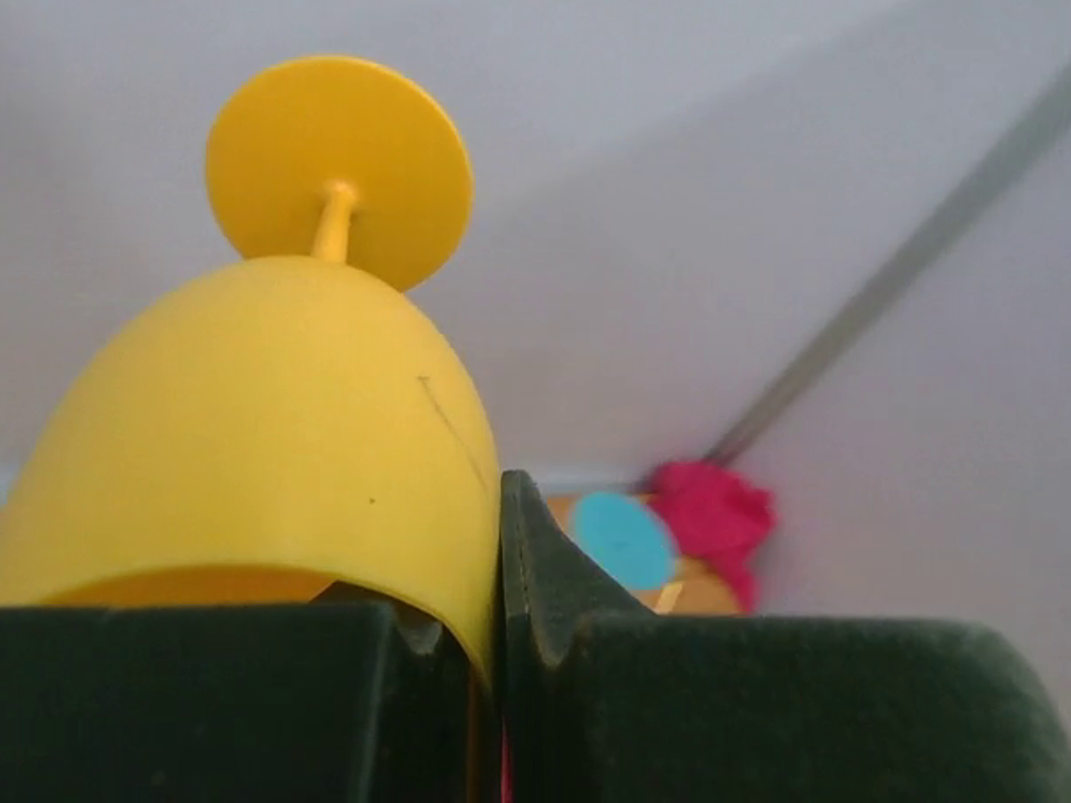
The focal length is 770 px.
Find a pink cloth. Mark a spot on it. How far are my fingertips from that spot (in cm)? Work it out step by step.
Where the fingertips would meet: pixel (486, 480), depth ≈ 14.9 cm
Pink cloth: pixel (713, 508), depth ≈ 101.3 cm
Ahead = object depth - fingertip depth = 101.3 - 14.9 = 86.4 cm
Right of the fingertips ≈ 29.6 cm
Down from the fingertips ≈ 14.6 cm
Distance = sqrt(ahead^2 + right^2 + down^2) = sqrt(86.4^2 + 29.6^2 + 14.6^2) = 92.5 cm
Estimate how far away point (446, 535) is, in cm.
9.6
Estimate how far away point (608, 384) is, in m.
0.909
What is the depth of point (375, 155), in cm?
20.1
